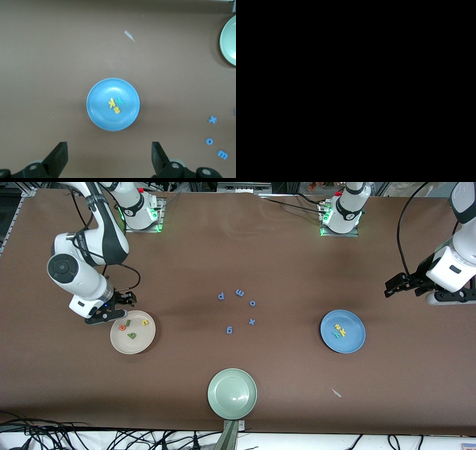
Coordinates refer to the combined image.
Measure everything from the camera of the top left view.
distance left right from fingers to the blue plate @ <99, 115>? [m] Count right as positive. -0.065
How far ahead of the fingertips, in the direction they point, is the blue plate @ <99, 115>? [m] 0.381
